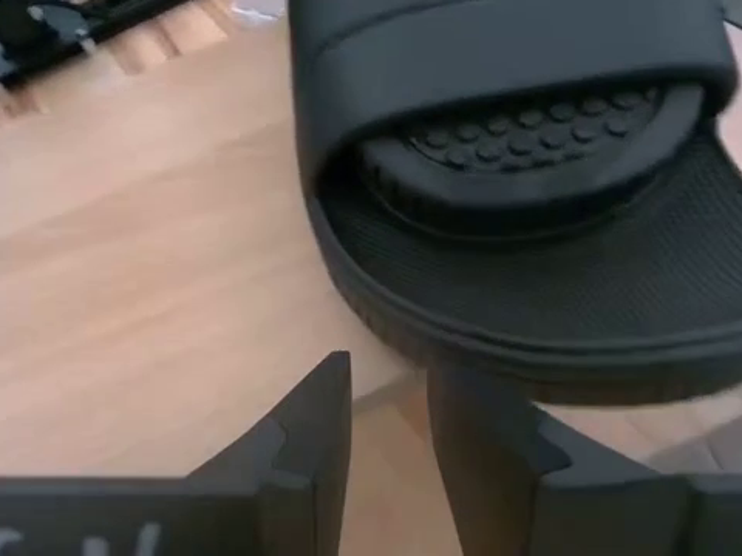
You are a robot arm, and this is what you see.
Q1. gripper to the black slide at (x=557, y=254) move?? left right up down fwd back
I need it in meters. Round it. Answer in a sentence.
A1. The black slide at (x=557, y=254) is 0.04 m to the right, 0.02 m up and 0.02 m forward.

